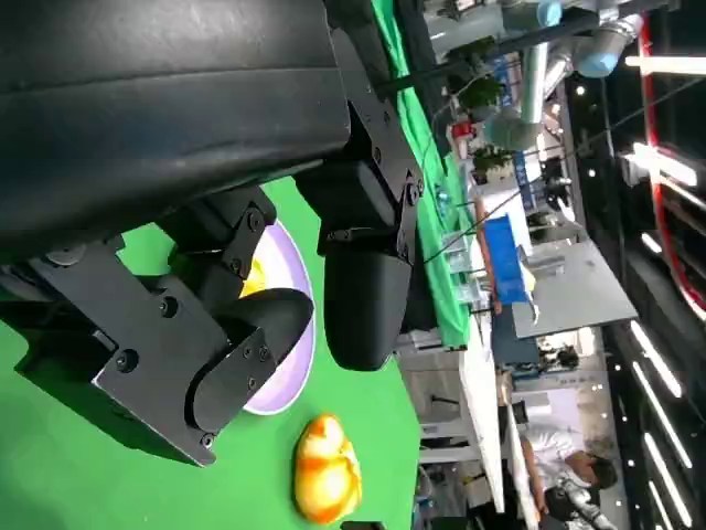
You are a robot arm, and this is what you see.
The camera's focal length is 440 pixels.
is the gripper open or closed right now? it's open
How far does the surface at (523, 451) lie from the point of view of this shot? 2.54 m.
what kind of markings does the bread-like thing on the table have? orange-brown patches on pale yellow
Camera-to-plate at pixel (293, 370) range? 0.44 m.
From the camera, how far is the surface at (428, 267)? 1.05 m.
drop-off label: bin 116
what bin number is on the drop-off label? bin 116
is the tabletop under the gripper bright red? no, the tabletop is green.
